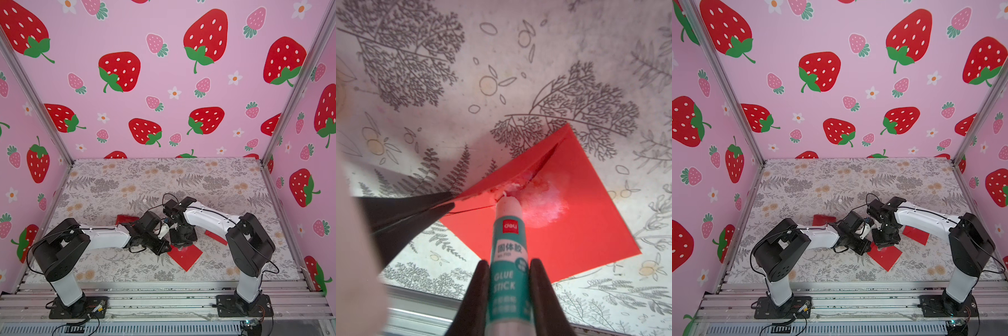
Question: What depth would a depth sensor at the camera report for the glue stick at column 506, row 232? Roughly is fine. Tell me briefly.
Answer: Close to 93 millimeters.

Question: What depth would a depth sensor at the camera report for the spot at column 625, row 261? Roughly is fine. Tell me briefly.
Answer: Close to 157 millimeters.

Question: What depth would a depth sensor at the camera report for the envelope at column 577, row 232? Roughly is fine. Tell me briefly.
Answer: Close to 144 millimeters.

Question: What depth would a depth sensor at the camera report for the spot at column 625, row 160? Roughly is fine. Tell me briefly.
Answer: Close to 111 millimeters.

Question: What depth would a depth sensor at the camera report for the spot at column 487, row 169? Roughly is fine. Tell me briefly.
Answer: Close to 120 millimeters.

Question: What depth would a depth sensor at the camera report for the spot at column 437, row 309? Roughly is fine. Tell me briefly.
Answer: Close to 223 millimeters.

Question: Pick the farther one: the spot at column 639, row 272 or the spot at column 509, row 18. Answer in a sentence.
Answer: The spot at column 639, row 272 is the farther one.

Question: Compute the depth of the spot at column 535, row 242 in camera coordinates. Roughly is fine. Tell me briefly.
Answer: Roughly 148 millimeters from the viewpoint.

